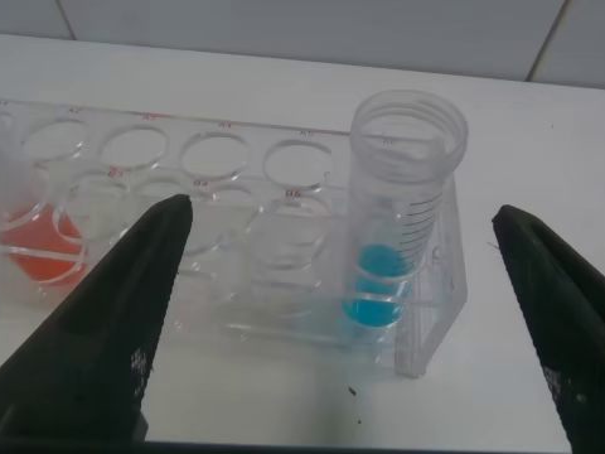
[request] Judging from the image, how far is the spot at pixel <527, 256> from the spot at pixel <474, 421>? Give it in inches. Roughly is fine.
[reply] 4 inches
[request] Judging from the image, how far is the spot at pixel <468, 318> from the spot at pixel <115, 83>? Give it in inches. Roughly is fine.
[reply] 12 inches
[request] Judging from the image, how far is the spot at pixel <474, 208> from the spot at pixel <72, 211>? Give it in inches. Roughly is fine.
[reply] 9 inches
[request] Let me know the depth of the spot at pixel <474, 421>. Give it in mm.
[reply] 175 millimeters
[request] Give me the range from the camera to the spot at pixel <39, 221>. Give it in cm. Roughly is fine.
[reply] 16 centimeters
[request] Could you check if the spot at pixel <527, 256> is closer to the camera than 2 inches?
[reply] No
